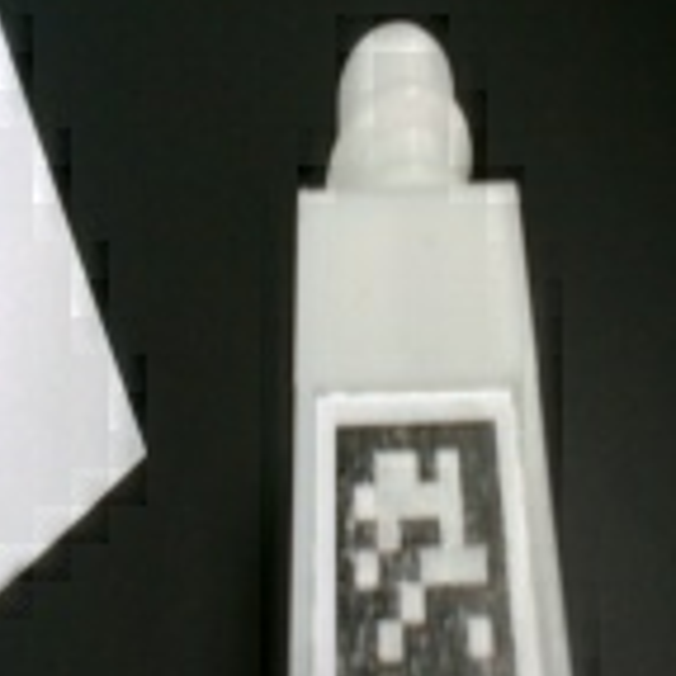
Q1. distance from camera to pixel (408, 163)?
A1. 94mm.

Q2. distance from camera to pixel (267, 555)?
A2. 118mm.

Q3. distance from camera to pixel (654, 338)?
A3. 129mm.

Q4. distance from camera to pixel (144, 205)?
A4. 145mm.

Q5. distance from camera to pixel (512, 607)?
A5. 82mm.

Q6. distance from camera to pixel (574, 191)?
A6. 142mm.

